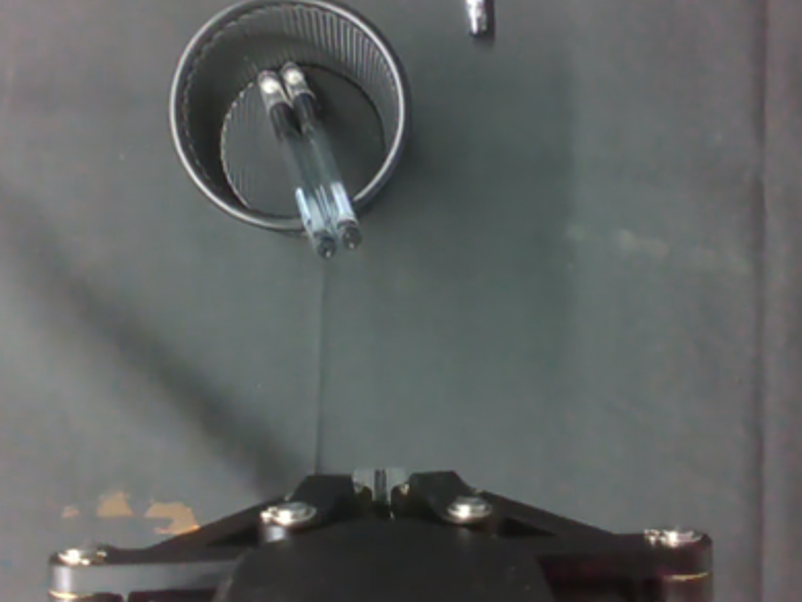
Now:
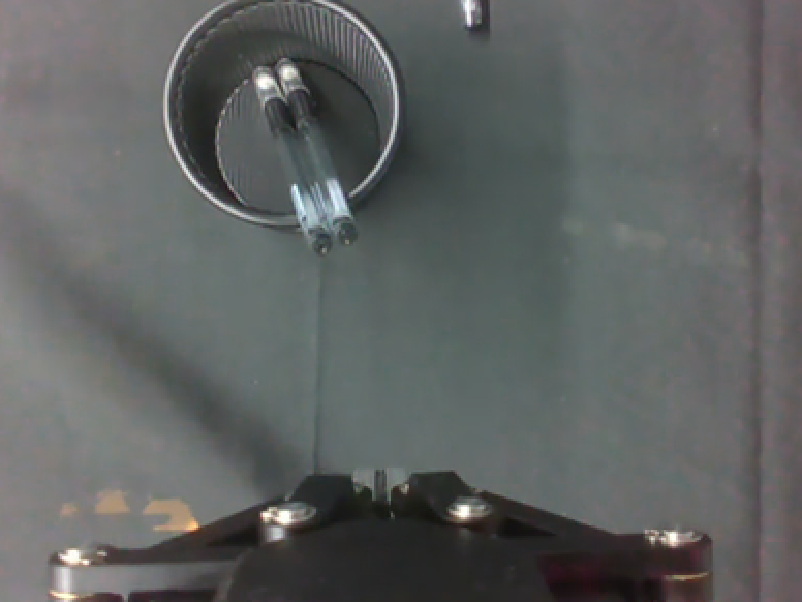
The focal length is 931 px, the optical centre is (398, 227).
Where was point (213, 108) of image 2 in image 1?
[219, 112]
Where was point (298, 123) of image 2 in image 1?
[303, 126]
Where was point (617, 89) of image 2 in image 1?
[620, 96]
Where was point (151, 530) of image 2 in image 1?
[153, 531]
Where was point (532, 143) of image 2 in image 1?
[536, 149]
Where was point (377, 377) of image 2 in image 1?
[379, 381]
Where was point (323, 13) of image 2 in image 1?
[329, 17]
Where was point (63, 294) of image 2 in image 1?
[66, 296]
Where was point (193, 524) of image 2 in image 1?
[194, 525]
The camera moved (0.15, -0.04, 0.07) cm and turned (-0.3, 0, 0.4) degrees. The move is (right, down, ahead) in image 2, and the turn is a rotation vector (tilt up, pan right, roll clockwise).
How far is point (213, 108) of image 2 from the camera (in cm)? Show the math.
In image 1: (219, 112)
Lens distortion: small
With the camera's turn undone = (219, 112) rotated by (0.3, 0, -0.4) degrees = (218, 108)
Shift in x = 218 − 213 = 5 px, too small to triangulate
Depth ≈ 41.7 cm
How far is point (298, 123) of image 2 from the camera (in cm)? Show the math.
In image 1: (303, 126)
Lens distortion: small
With the camera's turn undone = (303, 126) rotated by (0.3, 0, -0.4) degrees = (302, 122)
Shift in x = 302 − 298 = 4 px, too small to triangulate
Depth ≈ 38.3 cm
